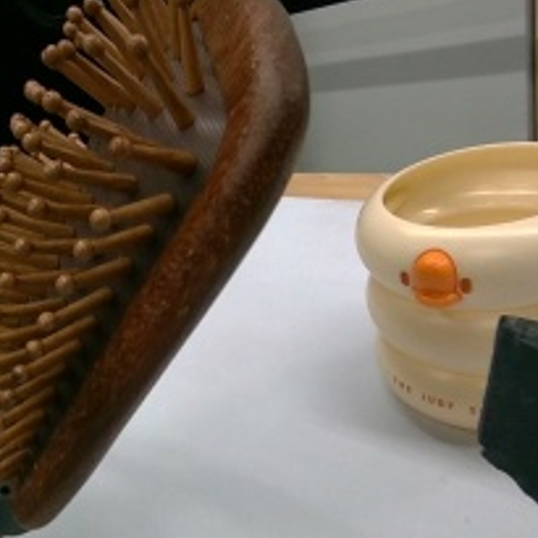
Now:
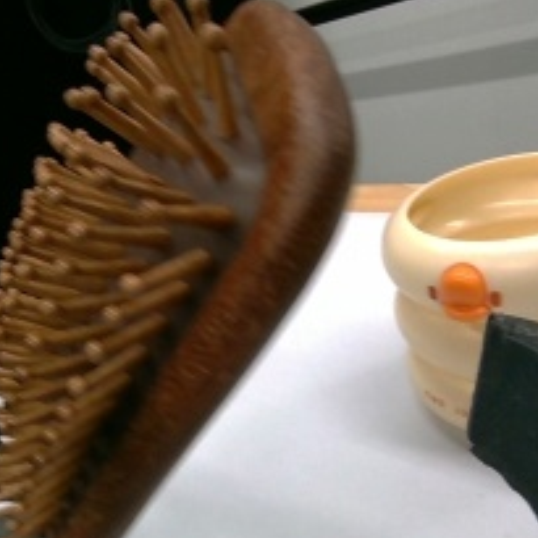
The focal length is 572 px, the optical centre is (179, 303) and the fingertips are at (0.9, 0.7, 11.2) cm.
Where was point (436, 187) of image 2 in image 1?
[412, 173]
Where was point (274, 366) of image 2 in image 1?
[243, 348]
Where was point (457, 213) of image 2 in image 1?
[432, 201]
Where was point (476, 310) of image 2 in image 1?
[446, 297]
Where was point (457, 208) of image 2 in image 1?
[432, 196]
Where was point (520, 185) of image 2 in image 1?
[494, 175]
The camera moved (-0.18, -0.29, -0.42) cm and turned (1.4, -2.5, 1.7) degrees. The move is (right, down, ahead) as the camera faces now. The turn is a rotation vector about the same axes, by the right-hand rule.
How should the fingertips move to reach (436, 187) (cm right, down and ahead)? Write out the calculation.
Match in image 1: (412, 173)
Lens distortion: small
With the camera's turn undone = (412, 173) rotated by (-1.4, 2.5, -1.7) degrees = (436, 178)
Shift in y = 178 - 187 = -9 px, too small to triangulate
Estimated depth ≈ 26.2 cm
Right of the camera ≈ 11.9 cm
Down from the camera ≈ -5.4 cm
From the fingertips = (right, down, depth) - fingertips = (11.9, -5.4, 26.2) - (0.9, 0.7, 11.2) = (11.0, -6.1, 15.0) cm
Between the fingers? no
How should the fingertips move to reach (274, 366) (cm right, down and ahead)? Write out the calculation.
Match in image 1: (243, 348)
Lens distortion: small
With the camera's turn undone = (243, 348) rotated by (-1.4, 2.5, -1.7) degrees = (270, 360)
Shift in y = 360 - 366 = -6 px, too small to triangulate
Estimated depth ≈ 35.6 cm
Right of the camera = (x - centre x) * depth / focal length = (274 - 179) * 35.6 / 572 = 5.9 cm
Down from the camera = (y - centre y) * depth / focal length = (366 - 303) * 35.6 / 572 = 3.9 cm
From the fingertips = (right, down, depth) - fingertips = (5.9, 3.9, 35.6) - (0.9, 0.7, 11.2) = (5.0, 3.2, 24.4) cm
Between the fingers? no
